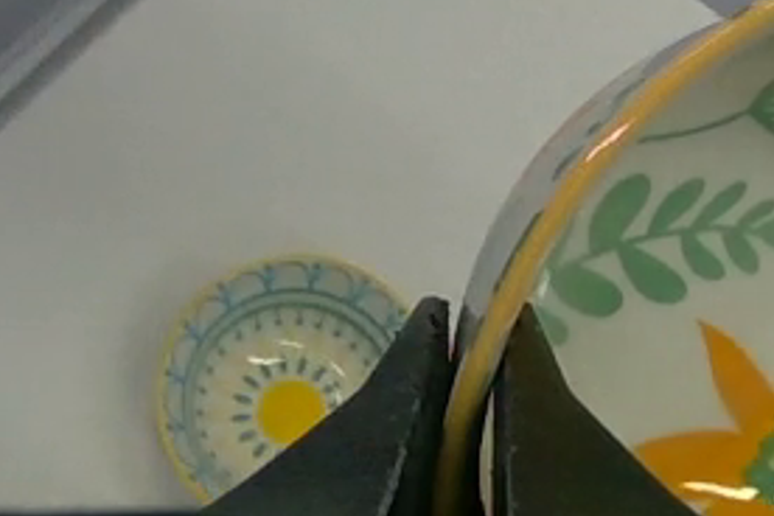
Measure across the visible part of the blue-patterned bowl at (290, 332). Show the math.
Physical size ~ 11.1 cm
Edges: (163, 439), (362, 271)
Size in the image = sqrt((362 - 163)**2 + (439 - 271)**2) = 260 px
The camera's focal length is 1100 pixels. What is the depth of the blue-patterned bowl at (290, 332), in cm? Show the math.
Depth = focal length * physical size / size in the image = 1100 * 11.1 / 260 = 47.0 cm
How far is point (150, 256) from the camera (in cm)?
52.1
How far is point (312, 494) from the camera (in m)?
0.086
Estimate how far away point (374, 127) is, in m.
0.590
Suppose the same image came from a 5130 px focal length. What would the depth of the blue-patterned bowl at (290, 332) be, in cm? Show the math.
Depth = focal length * physical size / size in the image = 5130 * 11.1 / 260 = 219.0 cm
